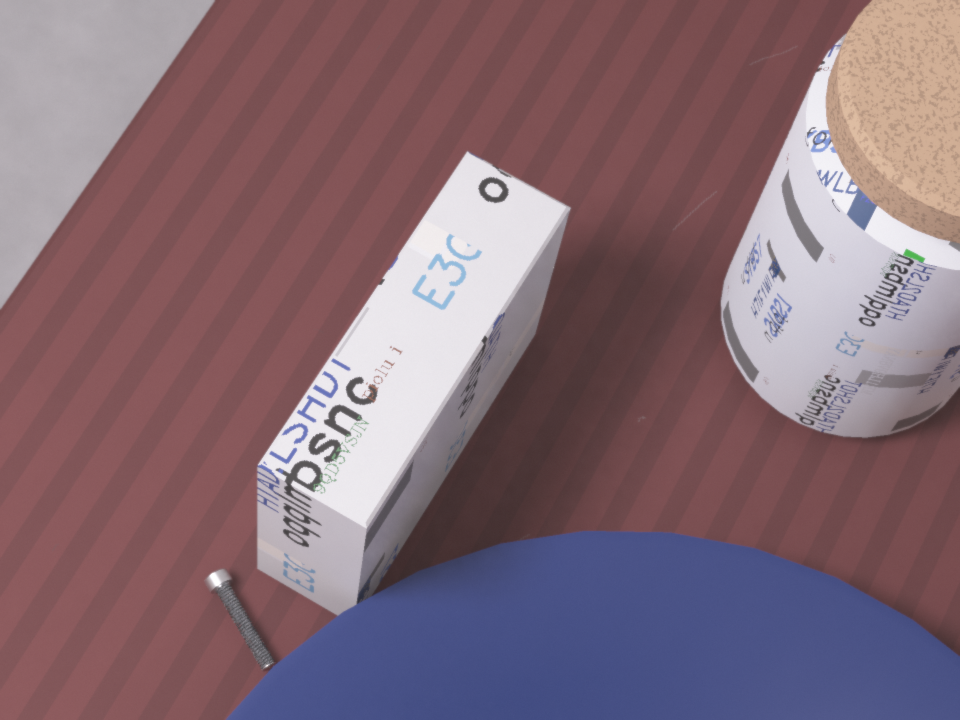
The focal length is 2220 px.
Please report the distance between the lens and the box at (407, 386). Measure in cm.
48.7

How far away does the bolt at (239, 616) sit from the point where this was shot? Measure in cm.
53.4

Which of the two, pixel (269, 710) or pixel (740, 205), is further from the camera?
pixel (740, 205)

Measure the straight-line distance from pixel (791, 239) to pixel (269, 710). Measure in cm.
16.1

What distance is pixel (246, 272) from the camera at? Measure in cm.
57.5

